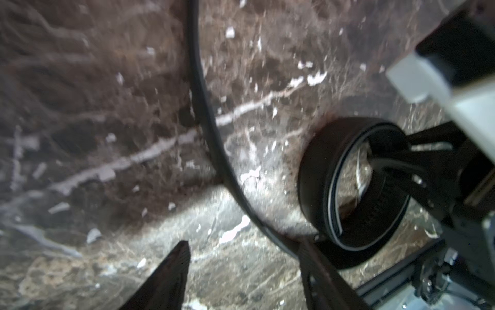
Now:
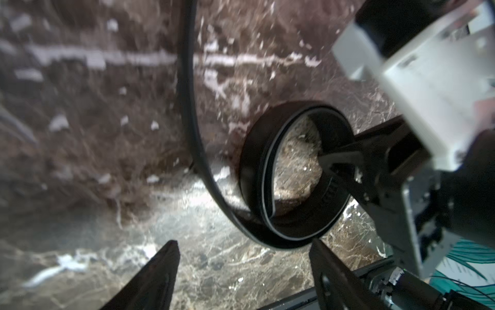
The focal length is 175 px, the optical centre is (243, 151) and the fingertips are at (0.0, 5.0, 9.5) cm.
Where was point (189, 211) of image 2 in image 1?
[221, 263]
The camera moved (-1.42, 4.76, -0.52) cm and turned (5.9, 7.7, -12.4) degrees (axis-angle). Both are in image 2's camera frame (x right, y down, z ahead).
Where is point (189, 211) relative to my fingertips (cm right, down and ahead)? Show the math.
Same point in image 1: (221, 263)
Lens distortion: small
With the camera's turn undone = (221, 263) rotated by (-5.9, -7.7, 12.4) degrees = (165, 284)
Disparity in y = 284 - 211 = 73 px
Pixels from centre = 284 - 151 = 133 px
Depth = (focal length × move down - pixels from centre × move ahead) / disparity = (175 × 4.76 - 133 × (-0.52)) / 73 = (833 - (-69.16)) / 73 = 902.16 / 73 = 12.4 cm
Right of the camera ≈ -3.8 cm
Down from the camera ≈ 4.0 cm
From the fingertips = (right, down, depth) - fingertips = (-3.8, 4.0, 12.4) - (0.0, 5.0, 9.5) = (-3.8, -1.0, 2.9) cm
Would the fingertips close on that exact spot? no
